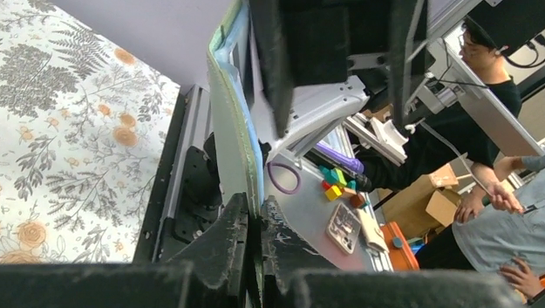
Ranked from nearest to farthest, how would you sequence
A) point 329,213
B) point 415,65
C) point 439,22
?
1. point 415,65
2. point 439,22
3. point 329,213

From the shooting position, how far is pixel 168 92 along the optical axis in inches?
28.97

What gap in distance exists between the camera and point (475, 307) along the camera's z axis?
3.2 cm

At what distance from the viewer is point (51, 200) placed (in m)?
0.426

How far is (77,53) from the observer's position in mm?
620

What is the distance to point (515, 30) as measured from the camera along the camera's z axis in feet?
2.688

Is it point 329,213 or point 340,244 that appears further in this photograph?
point 329,213

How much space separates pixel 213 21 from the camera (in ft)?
2.428

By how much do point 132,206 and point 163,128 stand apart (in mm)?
190

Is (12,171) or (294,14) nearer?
(294,14)

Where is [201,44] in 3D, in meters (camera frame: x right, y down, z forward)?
(-0.146, -0.225, 0.770)

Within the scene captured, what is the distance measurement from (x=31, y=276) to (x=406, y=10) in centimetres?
20.5

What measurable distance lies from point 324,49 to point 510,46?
0.778 meters

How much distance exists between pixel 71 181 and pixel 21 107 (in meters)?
0.123

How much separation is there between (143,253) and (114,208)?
0.069 m

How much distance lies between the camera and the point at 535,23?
31.63 inches

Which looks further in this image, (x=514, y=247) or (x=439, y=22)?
(x=514, y=247)

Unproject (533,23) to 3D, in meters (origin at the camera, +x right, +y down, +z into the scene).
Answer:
(0.550, -0.275, 0.805)

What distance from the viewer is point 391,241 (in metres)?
1.503

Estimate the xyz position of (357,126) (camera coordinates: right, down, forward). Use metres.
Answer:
(0.315, -0.103, 1.402)

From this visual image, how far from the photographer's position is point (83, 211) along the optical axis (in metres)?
0.446

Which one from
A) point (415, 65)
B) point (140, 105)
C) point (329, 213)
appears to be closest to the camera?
point (415, 65)

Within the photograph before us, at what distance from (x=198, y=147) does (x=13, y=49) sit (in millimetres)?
318
